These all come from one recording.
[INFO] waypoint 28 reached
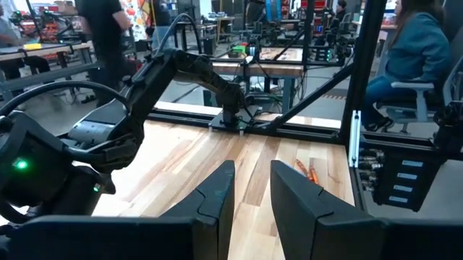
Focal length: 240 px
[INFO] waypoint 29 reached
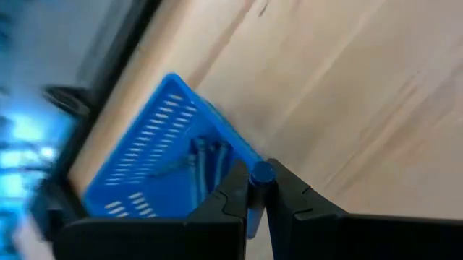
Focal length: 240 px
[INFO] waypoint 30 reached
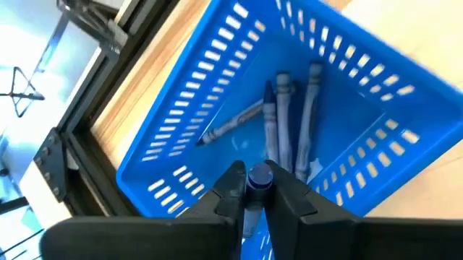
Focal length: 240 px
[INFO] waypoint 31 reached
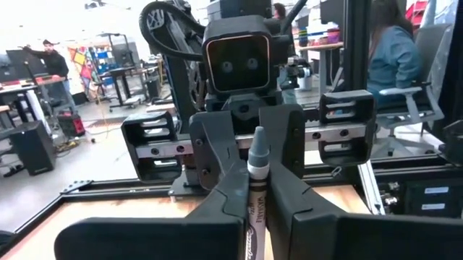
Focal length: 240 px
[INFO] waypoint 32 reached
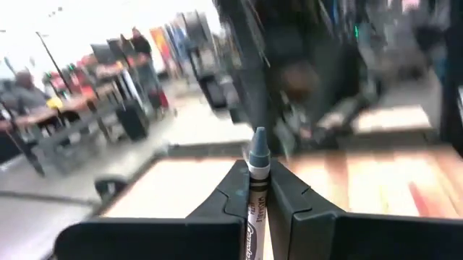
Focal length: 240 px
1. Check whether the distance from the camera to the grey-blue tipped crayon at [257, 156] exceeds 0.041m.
Yes.
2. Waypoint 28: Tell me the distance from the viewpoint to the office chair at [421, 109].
It's 1.8m away.
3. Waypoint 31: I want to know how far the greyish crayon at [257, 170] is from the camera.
Close to 0.1m.
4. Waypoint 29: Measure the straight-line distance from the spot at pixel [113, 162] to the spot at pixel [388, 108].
0.2m
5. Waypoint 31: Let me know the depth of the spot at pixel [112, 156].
Depth: 3.2m.
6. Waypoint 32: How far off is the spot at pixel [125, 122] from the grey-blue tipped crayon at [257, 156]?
Just about 3.9m.
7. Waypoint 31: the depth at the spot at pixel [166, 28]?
0.4m.
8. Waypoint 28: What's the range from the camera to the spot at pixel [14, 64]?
Maybe 2.9m.
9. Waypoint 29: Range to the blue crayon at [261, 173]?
I'd say 0.1m.
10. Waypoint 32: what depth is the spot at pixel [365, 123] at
0.6m.
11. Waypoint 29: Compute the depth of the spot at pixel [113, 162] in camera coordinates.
Estimated at 0.2m.
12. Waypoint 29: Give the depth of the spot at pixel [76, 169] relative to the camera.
The depth is 0.3m.
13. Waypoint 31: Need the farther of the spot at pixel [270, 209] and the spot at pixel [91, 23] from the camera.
the spot at pixel [91, 23]
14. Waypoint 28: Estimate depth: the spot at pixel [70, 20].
Around 3.8m.
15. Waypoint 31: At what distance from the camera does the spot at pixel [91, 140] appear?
4.0m.
